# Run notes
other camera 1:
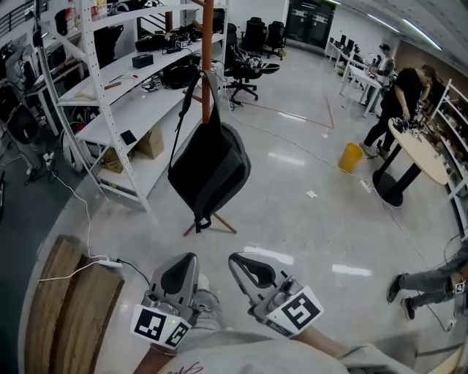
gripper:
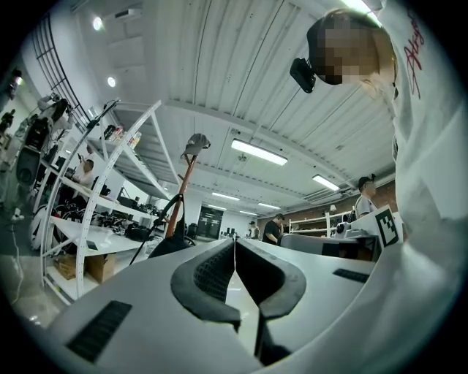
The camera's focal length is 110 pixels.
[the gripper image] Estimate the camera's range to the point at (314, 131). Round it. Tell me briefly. Looks like 1.7 m.
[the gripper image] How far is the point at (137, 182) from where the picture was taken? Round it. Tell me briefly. Looks like 1.3 m.
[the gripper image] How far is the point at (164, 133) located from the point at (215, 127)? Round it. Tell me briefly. roughly 1.4 m
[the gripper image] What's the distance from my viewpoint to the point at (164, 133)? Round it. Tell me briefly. About 2.3 m.
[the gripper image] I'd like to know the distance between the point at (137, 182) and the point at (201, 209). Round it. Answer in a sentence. It's about 4.1 m.
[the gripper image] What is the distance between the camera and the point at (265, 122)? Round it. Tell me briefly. About 1.8 m from the camera.
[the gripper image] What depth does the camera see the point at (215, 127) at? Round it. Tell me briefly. Maybe 2.1 m.
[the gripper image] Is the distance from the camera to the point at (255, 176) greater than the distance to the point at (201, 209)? No
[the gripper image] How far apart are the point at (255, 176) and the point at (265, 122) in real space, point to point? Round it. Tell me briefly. Around 1.9 m, point to point.
